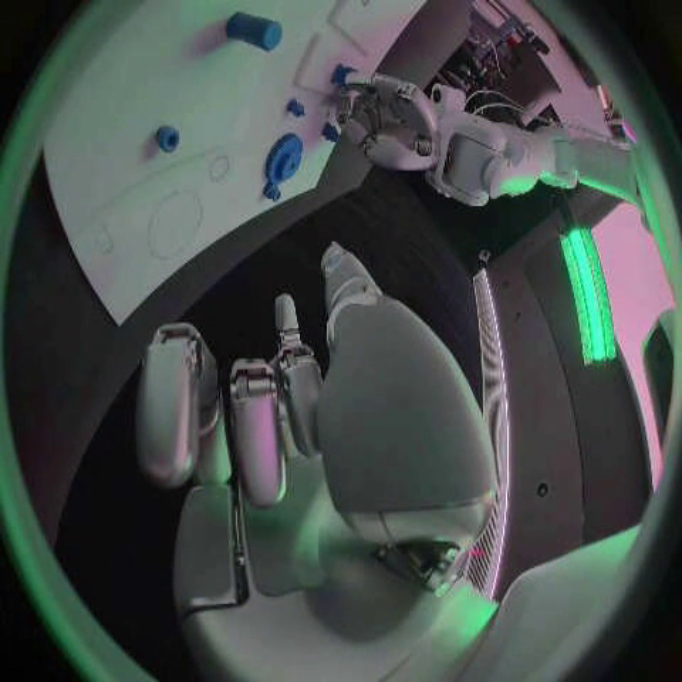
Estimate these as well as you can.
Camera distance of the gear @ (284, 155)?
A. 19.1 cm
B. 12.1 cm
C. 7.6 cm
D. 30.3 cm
A

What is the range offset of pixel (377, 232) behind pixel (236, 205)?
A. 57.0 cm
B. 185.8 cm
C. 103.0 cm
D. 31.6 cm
C

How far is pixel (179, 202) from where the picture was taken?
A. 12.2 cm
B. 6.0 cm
A

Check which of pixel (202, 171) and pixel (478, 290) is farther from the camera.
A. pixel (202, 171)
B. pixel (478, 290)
B

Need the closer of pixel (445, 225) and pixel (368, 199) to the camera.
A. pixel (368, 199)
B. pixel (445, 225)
A

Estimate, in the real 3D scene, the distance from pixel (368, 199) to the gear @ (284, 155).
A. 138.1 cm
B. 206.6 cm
A

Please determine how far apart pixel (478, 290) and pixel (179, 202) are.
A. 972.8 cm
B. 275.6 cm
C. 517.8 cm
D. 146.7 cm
B

